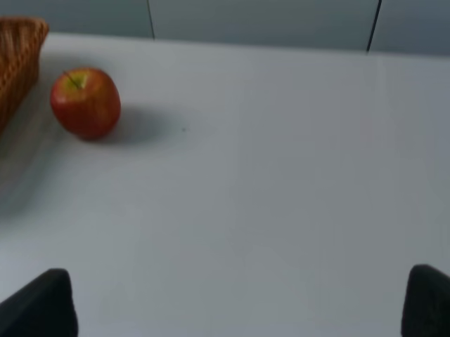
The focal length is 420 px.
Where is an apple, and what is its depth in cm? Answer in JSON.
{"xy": [85, 103], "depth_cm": 48.6}
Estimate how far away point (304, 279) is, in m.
0.404
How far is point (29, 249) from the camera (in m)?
0.435
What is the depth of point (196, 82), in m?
0.610
